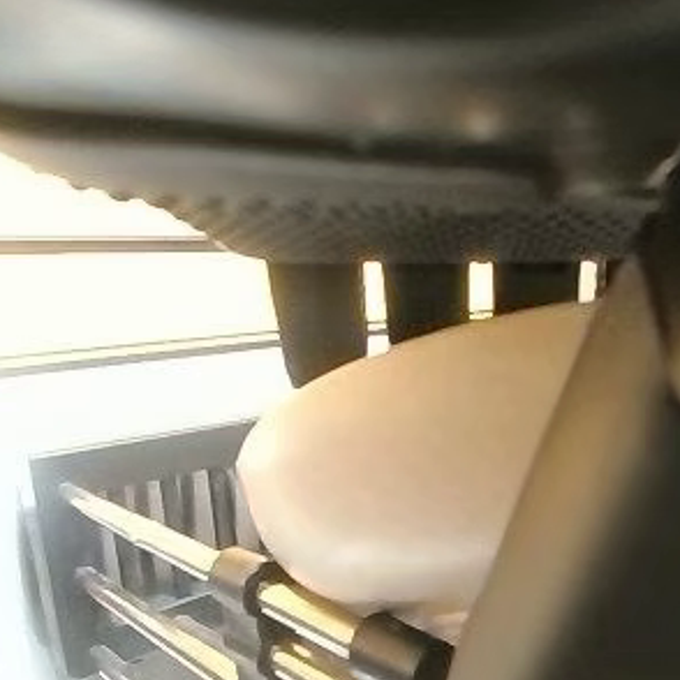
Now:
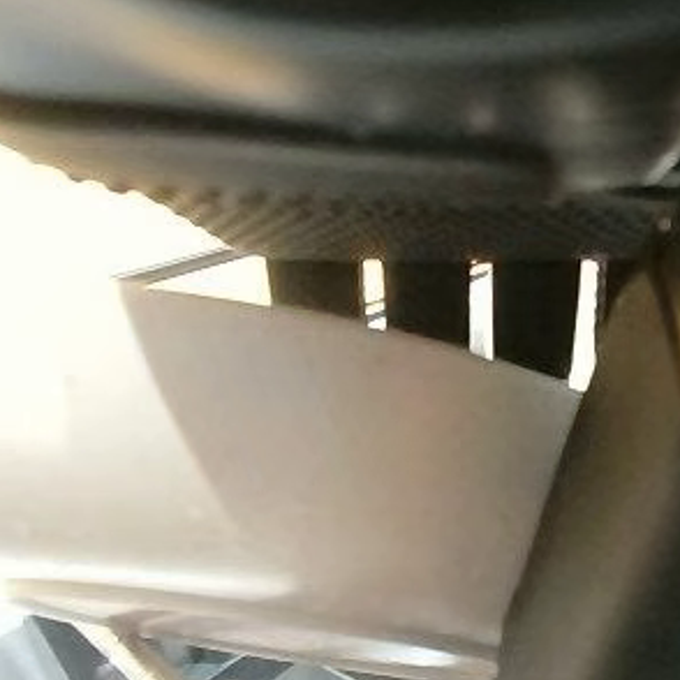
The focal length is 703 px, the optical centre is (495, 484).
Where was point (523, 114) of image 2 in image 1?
on the gripper
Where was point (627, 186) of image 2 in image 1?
on the gripper
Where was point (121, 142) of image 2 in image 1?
on the gripper
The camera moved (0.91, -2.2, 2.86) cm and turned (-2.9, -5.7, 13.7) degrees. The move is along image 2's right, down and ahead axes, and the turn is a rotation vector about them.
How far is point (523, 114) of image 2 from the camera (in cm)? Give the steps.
Match in image 1: it moves with the camera, so can't triangulate
Depth by eye ≈ 5.5 cm
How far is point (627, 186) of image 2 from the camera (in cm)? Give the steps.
Match in image 1: it moves with the camera, so can't triangulate
Depth by eye ≈ 6.3 cm
